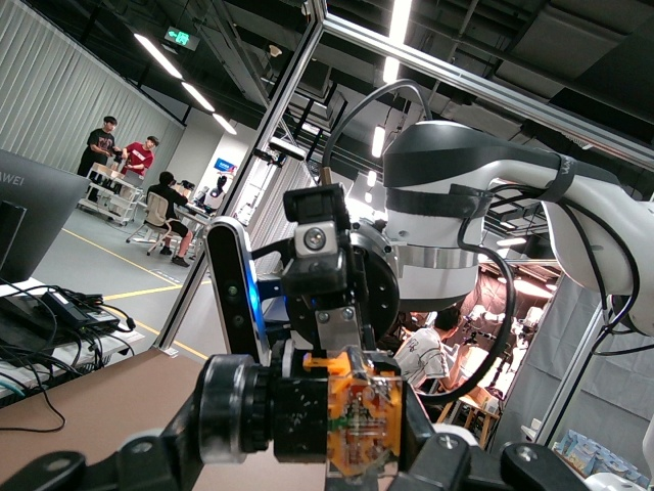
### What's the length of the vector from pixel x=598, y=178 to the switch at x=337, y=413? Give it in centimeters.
44.4 cm.

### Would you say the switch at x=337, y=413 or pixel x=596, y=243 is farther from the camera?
Pixel x=596, y=243.

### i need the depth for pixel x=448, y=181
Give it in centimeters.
37.6 cm.

